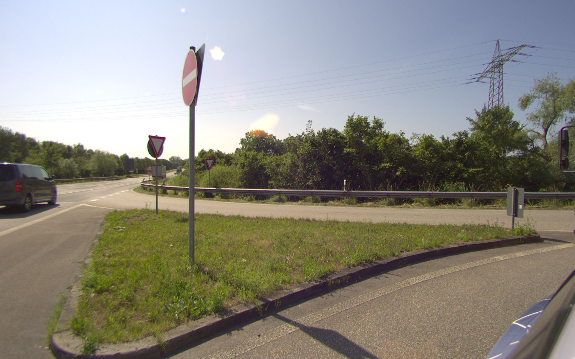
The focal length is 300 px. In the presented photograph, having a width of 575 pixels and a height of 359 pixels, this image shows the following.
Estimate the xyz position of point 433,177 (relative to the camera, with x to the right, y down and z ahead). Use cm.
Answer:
(1064, 7, 2110)

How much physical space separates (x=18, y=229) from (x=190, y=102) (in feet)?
24.7

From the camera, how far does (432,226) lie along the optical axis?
26.5 feet

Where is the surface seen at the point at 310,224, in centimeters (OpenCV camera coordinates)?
(76, 135, 858)

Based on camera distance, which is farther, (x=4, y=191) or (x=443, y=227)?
(x=4, y=191)

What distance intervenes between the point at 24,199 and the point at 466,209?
60.9 ft

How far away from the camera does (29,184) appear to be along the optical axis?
11974 mm

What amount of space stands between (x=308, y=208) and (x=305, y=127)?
899cm

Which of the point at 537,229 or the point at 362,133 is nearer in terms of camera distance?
the point at 537,229

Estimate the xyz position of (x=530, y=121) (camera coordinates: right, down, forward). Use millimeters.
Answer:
(25239, -5420, 30340)

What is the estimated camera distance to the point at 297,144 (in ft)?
81.3

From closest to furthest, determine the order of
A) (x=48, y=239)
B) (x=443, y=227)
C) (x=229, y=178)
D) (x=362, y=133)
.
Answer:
(x=48, y=239) → (x=443, y=227) → (x=362, y=133) → (x=229, y=178)

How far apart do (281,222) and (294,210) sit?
416 cm

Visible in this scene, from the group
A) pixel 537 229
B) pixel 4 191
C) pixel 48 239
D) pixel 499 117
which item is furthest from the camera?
pixel 499 117

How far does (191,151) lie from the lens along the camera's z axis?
4.13 meters

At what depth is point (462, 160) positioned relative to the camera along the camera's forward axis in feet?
80.7

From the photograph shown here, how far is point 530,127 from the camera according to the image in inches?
1200

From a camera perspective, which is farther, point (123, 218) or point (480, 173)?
point (480, 173)

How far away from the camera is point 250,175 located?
94.1ft

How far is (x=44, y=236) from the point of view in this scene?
7.24 metres

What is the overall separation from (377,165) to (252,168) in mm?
10897

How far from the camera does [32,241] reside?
6.61m

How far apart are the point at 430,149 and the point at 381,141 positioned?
3.62m
